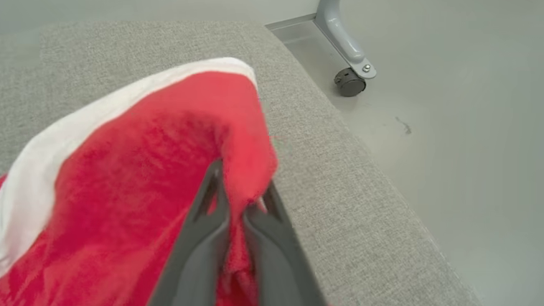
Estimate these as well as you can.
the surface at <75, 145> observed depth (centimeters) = 15
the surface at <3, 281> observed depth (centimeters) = 14
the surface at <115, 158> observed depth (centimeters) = 14
